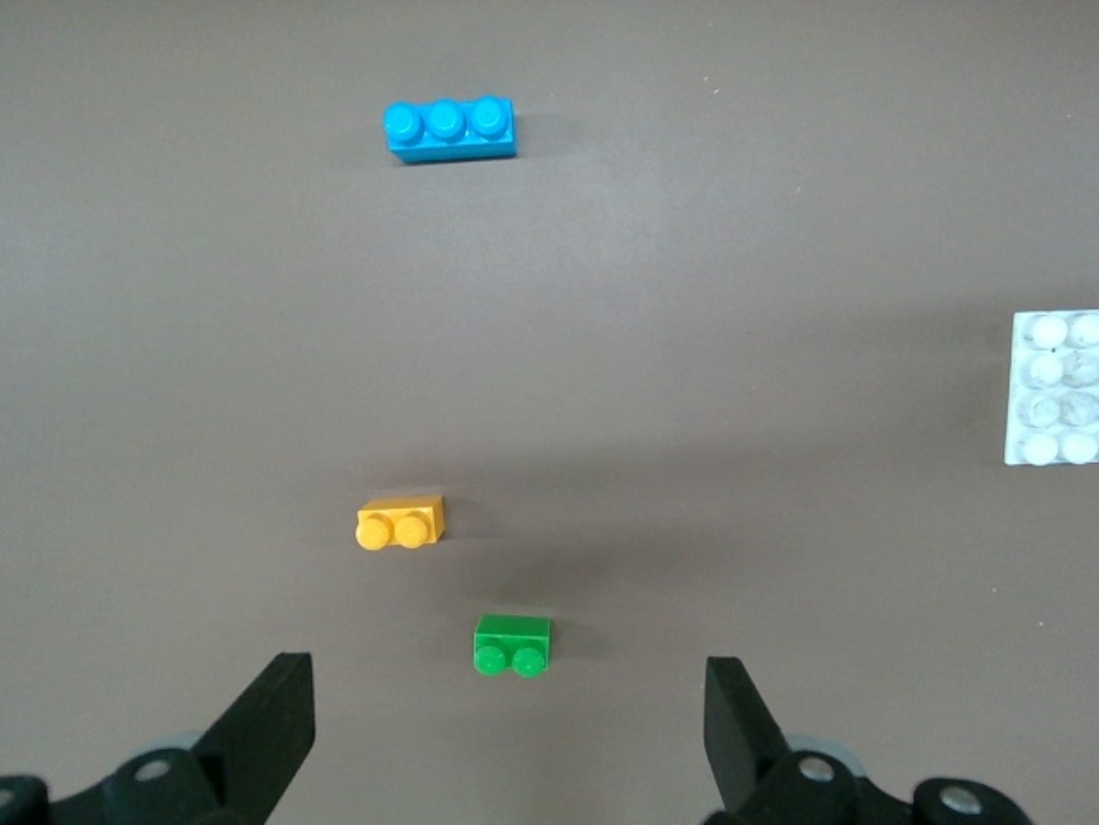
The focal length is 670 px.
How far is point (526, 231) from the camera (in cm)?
54.1
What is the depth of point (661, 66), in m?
0.517
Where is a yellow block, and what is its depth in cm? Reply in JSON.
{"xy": [400, 523], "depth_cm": 52.8}
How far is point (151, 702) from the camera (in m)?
0.618
